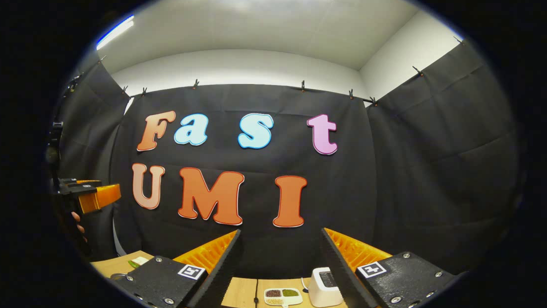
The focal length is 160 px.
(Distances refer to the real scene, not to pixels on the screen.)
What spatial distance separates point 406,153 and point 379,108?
17.68 inches

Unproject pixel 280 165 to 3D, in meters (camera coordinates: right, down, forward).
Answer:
(0.036, 0.066, 0.826)

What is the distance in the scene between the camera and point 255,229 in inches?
27.96

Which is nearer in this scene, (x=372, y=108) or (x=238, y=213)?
(x=238, y=213)

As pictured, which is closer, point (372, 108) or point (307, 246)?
point (307, 246)

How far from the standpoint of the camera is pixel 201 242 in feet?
2.107

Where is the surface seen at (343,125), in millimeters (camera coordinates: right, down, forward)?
(452, -214, 939)

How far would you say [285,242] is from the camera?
0.697 meters

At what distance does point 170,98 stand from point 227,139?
61.1 centimetres

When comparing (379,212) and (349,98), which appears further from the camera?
(349,98)

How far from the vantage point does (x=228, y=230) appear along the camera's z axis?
69.2 cm

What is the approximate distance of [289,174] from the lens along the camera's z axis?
814mm

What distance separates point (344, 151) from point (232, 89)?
0.845 m

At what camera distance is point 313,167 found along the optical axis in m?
0.835

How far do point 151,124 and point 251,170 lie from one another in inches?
30.44

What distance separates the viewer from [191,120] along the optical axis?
850 millimetres

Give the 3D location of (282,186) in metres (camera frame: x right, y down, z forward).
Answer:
(0.048, 0.188, 0.792)

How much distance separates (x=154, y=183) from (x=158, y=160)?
0.149 m

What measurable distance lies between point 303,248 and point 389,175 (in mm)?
685

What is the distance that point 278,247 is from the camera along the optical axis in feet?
2.252

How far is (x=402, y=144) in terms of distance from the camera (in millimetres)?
680
